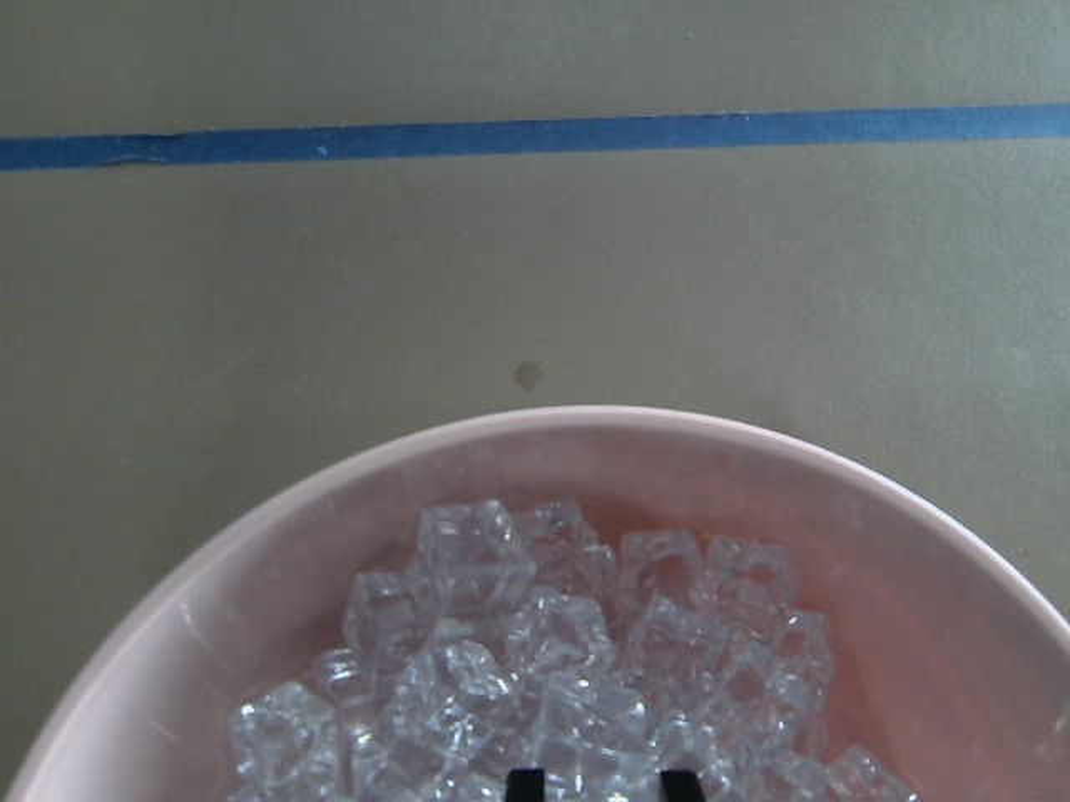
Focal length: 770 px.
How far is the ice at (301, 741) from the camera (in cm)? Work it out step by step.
Real span ~ 2.4 cm
Opposite edges: (233, 741), (340, 741)
Span in pixels = 340 - 233 = 107 px
Depth = focal length * real span / span in pixels = 770 * 2.4 / 107 = 17.3 cm
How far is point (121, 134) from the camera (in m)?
0.23
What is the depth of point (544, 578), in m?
0.18
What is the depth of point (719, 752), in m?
0.18
